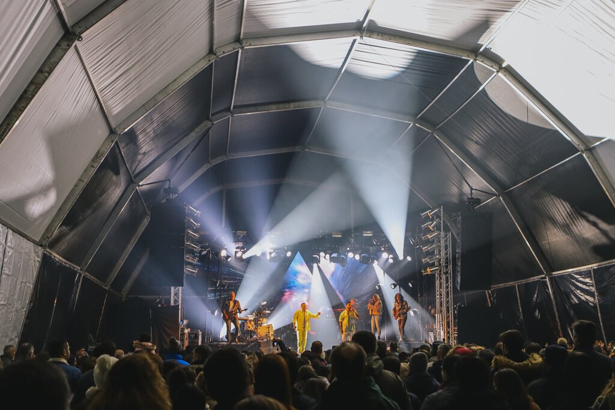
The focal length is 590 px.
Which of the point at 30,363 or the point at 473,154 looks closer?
the point at 30,363

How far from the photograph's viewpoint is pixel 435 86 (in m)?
14.2

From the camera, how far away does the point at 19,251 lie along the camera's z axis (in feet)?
28.1

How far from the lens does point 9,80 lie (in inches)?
257

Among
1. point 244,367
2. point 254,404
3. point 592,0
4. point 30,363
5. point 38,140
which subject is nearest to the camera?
point 30,363

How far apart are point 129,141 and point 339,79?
5.48 m

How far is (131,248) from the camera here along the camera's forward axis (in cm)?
1593

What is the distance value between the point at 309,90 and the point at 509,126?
4.93 m

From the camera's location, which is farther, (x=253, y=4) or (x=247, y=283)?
(x=247, y=283)

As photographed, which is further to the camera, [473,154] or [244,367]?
[473,154]

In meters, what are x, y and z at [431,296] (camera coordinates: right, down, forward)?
(4.44, 3.29, 21.17)

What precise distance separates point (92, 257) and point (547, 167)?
10.4 m

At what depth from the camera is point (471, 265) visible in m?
15.2

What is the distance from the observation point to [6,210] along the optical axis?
783 centimetres

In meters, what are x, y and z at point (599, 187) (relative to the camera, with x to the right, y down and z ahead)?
(6.14, -0.37, 12.42)

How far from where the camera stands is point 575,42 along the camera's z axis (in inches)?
401

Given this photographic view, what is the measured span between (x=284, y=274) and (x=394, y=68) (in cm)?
1134

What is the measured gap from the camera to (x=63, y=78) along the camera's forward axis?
25.1ft

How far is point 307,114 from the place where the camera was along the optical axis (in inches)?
650

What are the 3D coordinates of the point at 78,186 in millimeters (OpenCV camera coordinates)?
(-3891, -316, 10031)

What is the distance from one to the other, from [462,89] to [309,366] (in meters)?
10.3

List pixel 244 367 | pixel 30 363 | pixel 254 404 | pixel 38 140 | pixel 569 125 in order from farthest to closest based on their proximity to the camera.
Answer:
1. pixel 569 125
2. pixel 38 140
3. pixel 244 367
4. pixel 254 404
5. pixel 30 363

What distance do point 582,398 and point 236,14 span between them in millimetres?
8715
